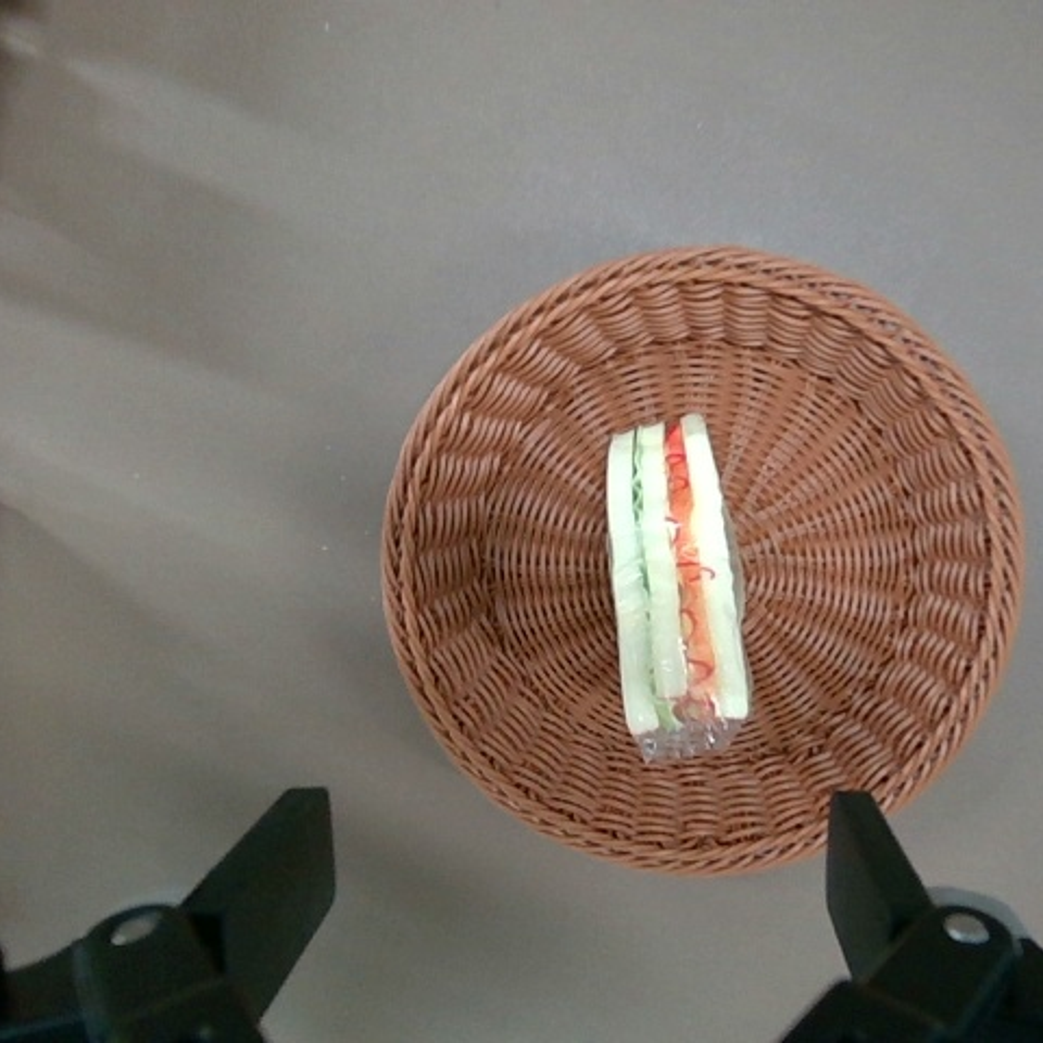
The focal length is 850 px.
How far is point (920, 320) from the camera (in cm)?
42.1
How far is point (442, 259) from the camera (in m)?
0.42
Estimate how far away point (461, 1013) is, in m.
0.48
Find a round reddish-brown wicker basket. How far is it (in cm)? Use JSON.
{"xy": [492, 650], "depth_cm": 43.3}
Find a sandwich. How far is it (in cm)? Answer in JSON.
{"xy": [681, 576], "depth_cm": 34.6}
